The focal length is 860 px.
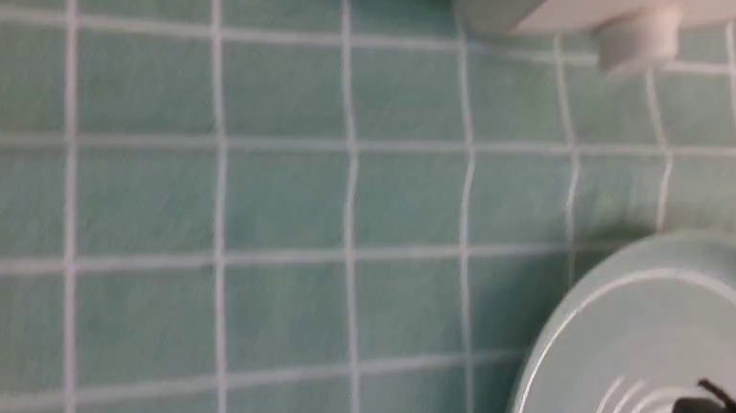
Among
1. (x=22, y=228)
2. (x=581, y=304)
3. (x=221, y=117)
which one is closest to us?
(x=22, y=228)

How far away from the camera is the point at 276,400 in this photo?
0.305m

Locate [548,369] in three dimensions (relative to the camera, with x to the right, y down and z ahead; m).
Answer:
(0.071, 0.065, 0.339)

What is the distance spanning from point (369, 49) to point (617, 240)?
134mm

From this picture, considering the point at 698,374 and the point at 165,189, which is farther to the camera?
the point at 698,374

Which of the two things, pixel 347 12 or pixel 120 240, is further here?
pixel 347 12

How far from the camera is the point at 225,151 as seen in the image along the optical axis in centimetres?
31.0

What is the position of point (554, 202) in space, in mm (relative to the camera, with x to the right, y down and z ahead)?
(77, -2, 359)

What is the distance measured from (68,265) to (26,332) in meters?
0.024

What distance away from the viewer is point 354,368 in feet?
1.041

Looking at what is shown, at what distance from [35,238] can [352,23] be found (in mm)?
140

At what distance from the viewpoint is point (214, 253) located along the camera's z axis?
0.996ft

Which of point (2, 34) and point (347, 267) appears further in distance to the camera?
point (347, 267)

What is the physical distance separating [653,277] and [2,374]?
0.255 metres

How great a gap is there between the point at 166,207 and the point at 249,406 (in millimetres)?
75

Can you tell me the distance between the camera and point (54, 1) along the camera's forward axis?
0.296 m

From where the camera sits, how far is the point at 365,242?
1.069 feet

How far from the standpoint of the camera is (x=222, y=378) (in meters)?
0.299

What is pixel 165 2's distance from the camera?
31.1cm

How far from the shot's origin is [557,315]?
1.097ft

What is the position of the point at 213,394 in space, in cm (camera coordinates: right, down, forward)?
(-5.3, 6.5, 29.7)

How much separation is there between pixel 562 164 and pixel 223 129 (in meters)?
0.143

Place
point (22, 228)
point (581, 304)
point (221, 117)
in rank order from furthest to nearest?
point (581, 304)
point (221, 117)
point (22, 228)
